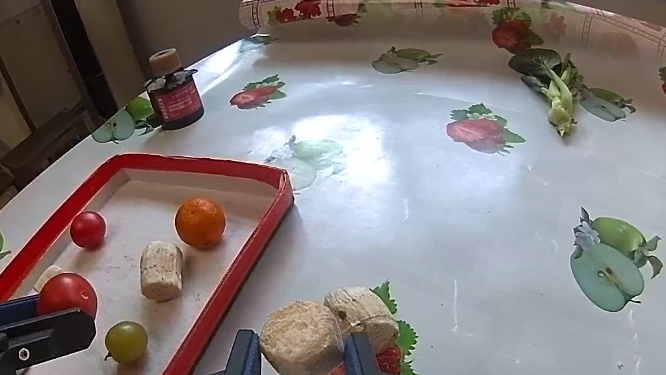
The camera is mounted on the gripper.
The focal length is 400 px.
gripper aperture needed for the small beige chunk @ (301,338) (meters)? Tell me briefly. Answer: The small beige chunk @ (301,338) measures 0.024 m across.
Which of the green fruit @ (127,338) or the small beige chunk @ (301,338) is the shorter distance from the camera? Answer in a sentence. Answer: In the depth comparison of the green fruit @ (127,338) and the small beige chunk @ (301,338), the closer one is the small beige chunk.
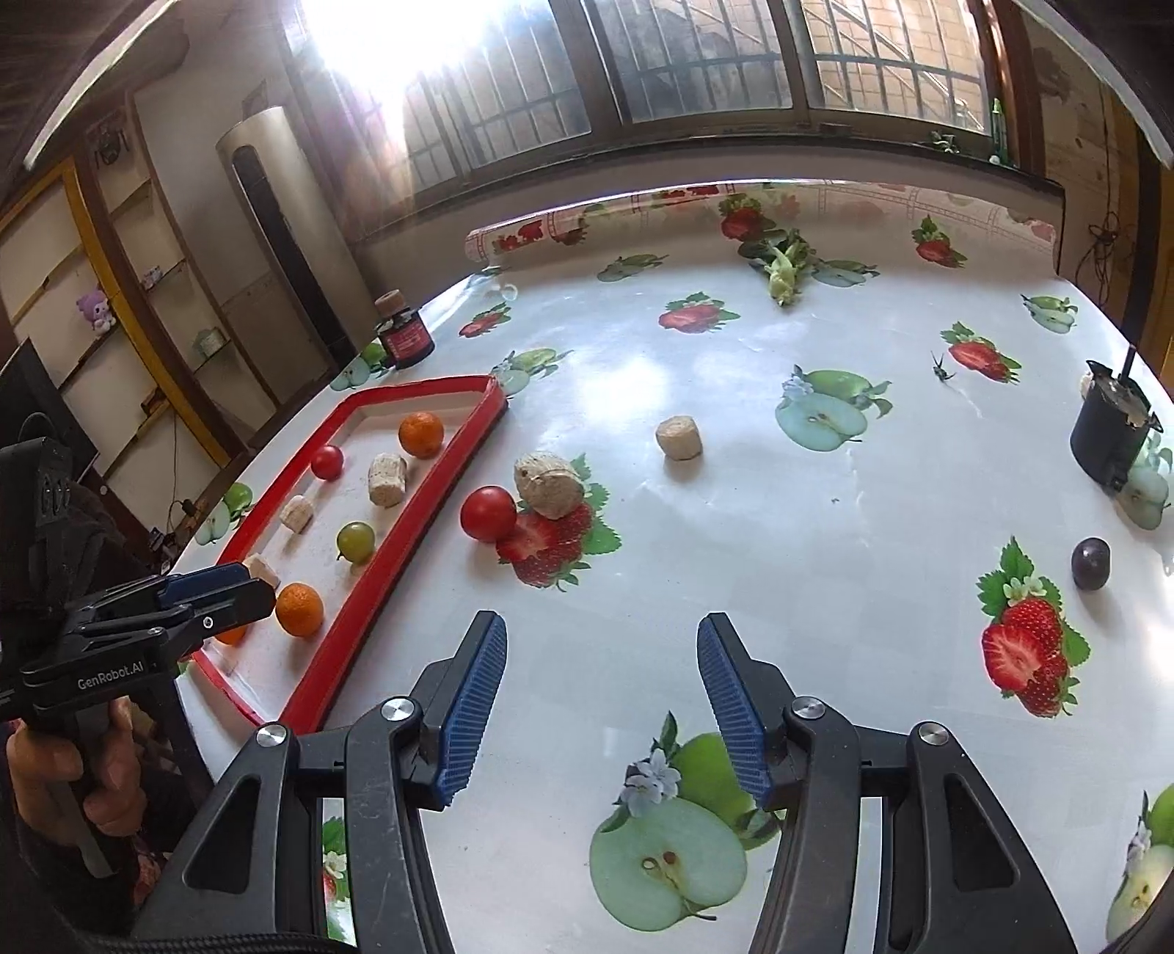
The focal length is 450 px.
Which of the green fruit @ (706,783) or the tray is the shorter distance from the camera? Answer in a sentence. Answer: In the depth comparison of the green fruit @ (706,783) and the tray, the closer one is the green fruit.
